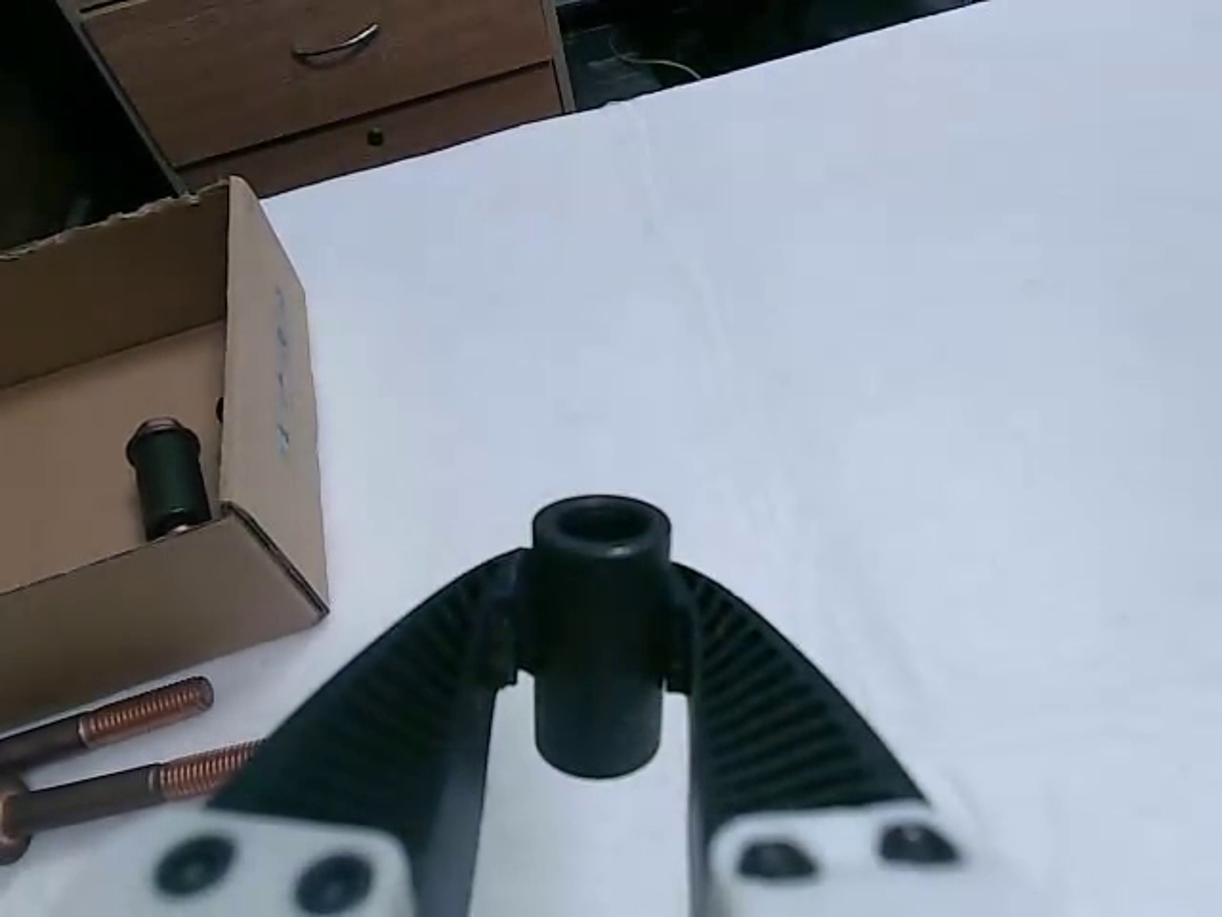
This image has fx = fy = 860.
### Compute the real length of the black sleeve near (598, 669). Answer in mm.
around 41mm

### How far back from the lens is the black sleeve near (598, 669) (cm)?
around 12.2cm

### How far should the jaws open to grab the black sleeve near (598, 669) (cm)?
around 2.5cm

